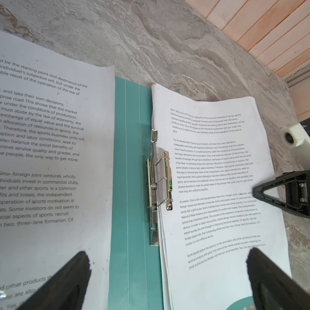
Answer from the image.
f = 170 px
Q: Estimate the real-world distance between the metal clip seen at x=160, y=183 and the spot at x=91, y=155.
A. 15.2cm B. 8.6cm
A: B
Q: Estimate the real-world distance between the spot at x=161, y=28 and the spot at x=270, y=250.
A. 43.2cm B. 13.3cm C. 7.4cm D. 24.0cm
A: A
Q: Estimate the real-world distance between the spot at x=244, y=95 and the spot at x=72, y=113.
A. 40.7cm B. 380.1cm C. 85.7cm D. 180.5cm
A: A
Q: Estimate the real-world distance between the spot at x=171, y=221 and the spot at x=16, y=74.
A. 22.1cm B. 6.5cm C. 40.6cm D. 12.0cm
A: A
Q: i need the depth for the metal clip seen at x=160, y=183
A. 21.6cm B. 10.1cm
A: A
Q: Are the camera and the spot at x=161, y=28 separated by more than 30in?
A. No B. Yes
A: A
